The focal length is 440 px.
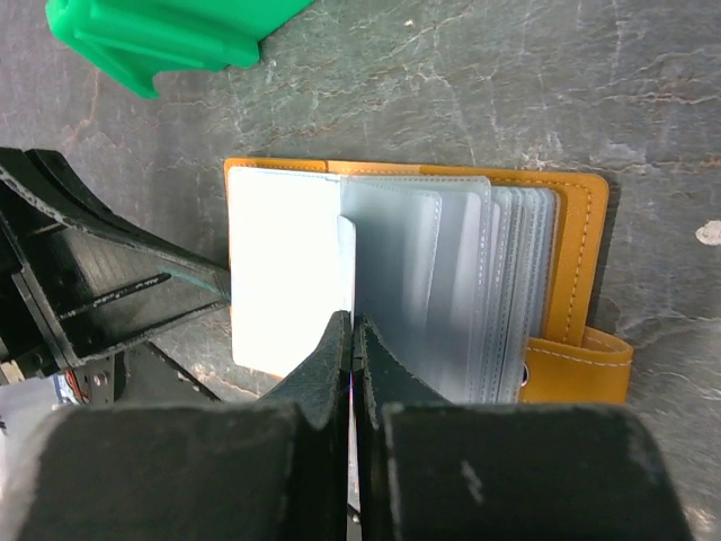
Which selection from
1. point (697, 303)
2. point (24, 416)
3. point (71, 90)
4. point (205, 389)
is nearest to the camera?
point (697, 303)

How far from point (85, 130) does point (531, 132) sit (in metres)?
0.334

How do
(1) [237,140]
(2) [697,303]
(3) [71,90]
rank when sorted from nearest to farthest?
(2) [697,303] → (1) [237,140] → (3) [71,90]

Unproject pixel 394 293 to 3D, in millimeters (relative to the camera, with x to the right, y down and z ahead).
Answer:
(12, 7, 143)

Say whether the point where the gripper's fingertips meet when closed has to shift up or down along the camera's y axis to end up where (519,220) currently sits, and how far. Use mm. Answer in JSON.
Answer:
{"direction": "up", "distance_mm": 32}

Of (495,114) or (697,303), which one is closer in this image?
(697,303)

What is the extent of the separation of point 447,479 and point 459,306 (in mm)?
105

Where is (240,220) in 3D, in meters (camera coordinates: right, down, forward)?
(-0.053, -0.023, 0.199)

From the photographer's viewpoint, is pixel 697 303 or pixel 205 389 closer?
pixel 697 303

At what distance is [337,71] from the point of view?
17.4 cm

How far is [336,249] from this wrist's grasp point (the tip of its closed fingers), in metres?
0.035

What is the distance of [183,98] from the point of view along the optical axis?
0.244m

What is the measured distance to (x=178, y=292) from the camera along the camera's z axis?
0.209m

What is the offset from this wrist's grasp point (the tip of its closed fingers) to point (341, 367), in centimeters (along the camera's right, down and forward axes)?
(-0.2, 0.4, -5.2)

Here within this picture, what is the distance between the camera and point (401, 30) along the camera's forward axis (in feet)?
0.504

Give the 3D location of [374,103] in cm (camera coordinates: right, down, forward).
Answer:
(0.6, -6.3, 16.4)

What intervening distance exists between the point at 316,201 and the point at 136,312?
106 mm

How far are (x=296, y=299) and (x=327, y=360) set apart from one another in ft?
0.289

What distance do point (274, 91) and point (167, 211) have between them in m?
0.115

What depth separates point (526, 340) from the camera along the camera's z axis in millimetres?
131

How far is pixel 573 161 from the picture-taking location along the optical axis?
0.124 metres

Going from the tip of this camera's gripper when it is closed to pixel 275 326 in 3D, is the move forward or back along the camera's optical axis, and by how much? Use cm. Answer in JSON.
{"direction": "forward", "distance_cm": 4.8}

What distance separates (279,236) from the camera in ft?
0.616

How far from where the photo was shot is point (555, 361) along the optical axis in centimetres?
12.7

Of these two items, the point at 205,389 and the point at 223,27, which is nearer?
the point at 223,27

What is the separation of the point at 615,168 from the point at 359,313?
0.285 ft

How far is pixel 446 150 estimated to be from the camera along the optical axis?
0.487 ft
